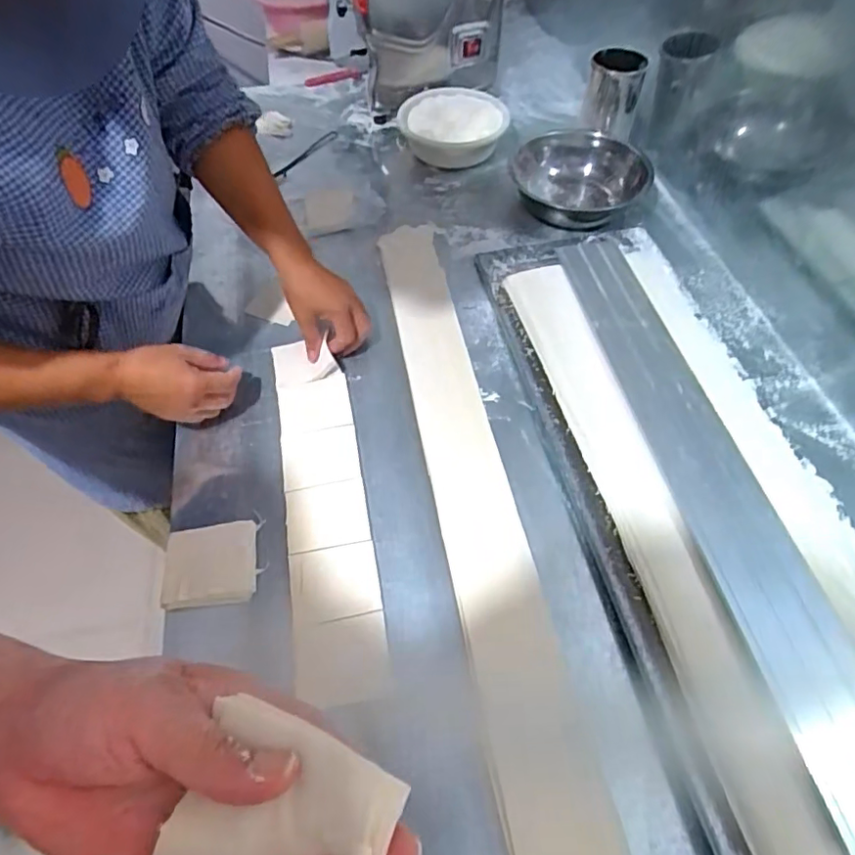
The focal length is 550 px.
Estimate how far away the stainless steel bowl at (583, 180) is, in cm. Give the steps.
Endpoints: (512, 176), (654, 176)
Real size ≈ 23.1 cm
Size in the image = 654 - 512 = 142 px
Distance = focal length × real size / size in the image = 550 × 23.1 / 142 = 89.5 cm
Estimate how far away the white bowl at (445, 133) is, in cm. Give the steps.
Endpoints: (396, 121), (510, 121)
Real size ≈ 20.6 cm
Size in the image = 510 - 396 = 114 px
Distance = focal length × real size / size in the image = 550 × 20.6 / 114 = 99.4 cm
